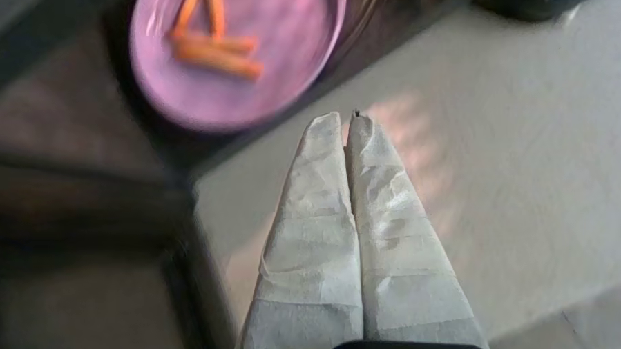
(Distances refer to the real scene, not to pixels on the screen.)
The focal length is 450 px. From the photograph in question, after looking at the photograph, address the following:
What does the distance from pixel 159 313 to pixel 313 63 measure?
9.40 inches

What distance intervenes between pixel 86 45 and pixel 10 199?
201 millimetres

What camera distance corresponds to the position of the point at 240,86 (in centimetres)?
38.3

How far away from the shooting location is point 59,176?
302 millimetres

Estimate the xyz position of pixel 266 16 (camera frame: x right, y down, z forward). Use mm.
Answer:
(-39, -141, 389)

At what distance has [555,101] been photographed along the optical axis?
36.8 centimetres

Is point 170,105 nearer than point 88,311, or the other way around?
point 88,311

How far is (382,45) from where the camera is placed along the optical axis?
38.4cm

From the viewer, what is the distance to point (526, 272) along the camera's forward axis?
0.36 m

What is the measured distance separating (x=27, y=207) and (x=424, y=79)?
32.7cm

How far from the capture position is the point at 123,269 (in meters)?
0.35

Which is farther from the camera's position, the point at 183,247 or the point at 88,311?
the point at 183,247

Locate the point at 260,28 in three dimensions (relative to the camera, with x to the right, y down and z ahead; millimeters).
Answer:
(-45, -130, 389)

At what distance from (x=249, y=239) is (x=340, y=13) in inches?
8.88

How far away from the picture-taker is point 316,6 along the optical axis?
383 mm

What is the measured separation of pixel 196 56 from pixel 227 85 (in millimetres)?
44

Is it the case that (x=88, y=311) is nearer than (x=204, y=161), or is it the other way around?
(x=88, y=311)

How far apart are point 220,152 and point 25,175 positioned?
17.6 centimetres

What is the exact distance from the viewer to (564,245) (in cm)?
35.5

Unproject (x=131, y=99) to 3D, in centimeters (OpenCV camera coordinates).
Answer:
(-17.0, -7.1, 41.4)

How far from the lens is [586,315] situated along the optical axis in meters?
0.35
